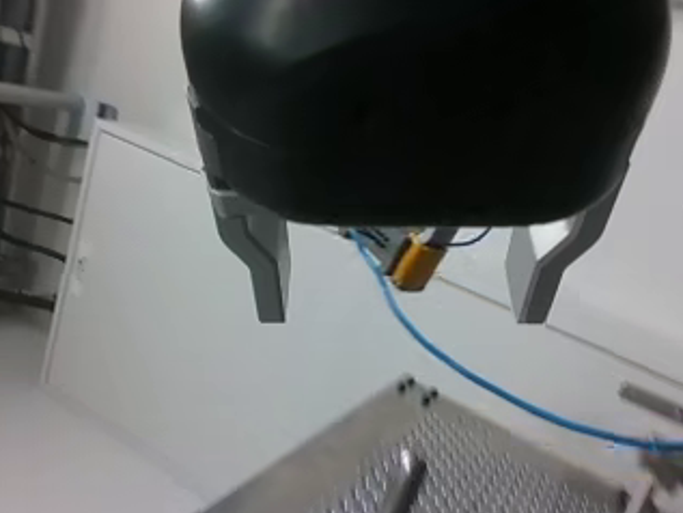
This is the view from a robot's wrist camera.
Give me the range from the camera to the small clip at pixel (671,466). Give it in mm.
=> about 454 millimetres
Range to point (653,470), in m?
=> about 0.457 metres
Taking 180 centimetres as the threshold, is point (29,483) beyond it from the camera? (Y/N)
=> N
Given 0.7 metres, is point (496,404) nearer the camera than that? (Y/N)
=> N
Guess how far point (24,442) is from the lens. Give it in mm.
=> about 1471 millimetres
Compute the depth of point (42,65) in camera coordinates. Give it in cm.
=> about 193.7 centimetres
